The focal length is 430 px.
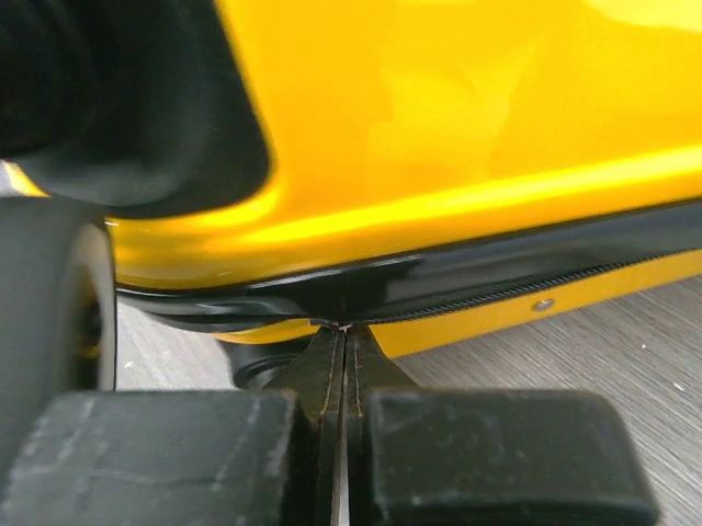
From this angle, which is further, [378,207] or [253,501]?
[378,207]

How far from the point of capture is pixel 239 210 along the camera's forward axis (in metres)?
0.10

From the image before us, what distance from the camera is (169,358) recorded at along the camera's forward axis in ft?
0.82

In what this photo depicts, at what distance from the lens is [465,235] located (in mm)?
111

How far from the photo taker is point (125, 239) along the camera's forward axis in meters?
0.10

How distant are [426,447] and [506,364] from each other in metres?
0.20

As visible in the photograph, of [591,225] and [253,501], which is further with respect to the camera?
[591,225]

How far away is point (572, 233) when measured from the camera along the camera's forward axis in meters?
0.11

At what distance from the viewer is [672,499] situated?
176 mm

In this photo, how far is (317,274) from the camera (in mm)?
110

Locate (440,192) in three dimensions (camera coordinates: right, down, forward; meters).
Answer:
(0.022, -0.017, 0.106)

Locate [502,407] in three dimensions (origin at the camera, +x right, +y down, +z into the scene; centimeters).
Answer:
(1.3, 1.2, 3.6)

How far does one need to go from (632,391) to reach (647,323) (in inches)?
1.44

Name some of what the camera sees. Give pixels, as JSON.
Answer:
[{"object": "black zipper band", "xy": [527, 274]}, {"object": "wheel", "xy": [60, 307]}]

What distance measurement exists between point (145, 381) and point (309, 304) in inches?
6.95

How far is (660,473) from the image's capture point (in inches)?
7.10

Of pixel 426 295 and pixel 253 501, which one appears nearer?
pixel 253 501
